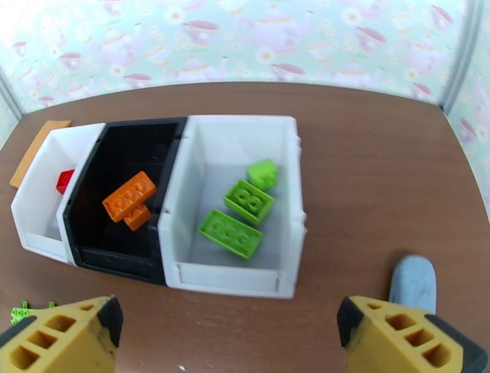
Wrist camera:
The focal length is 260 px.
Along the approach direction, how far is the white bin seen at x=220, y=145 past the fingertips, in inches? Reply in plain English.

Projected onto the approach axis, the distance from the fingertips to the white bin seen at x=220, y=145 comes to 9.5 inches.

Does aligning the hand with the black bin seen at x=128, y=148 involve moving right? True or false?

False

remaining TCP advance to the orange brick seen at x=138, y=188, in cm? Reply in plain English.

In the pointing direction, the distance still to close between the jaws and the orange brick seen at x=138, y=188 is 19.8 centimeters.

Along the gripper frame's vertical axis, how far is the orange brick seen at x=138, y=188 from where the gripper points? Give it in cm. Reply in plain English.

The up/down offset of the orange brick seen at x=138, y=188 from the tool axis, in the gripper's own frame, is 4.6 centimeters down.

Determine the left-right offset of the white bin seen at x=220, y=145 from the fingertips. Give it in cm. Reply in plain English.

For the fingers to line up with the white bin seen at x=220, y=145, the hand should shift 2.2 centimeters left.

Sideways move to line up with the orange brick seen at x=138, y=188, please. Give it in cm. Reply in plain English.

I need to move sideways to line up with the orange brick seen at x=138, y=188, and the move is 11.6 centimeters left.

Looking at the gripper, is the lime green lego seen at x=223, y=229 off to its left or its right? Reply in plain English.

The lime green lego seen at x=223, y=229 is positioned to the gripper's left.

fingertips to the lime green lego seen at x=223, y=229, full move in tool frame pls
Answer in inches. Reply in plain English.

The hand-frame displacement from the fingertips to the lime green lego seen at x=223, y=229 is 0.6 inches left, 3.1 inches down and 6.6 inches forward.

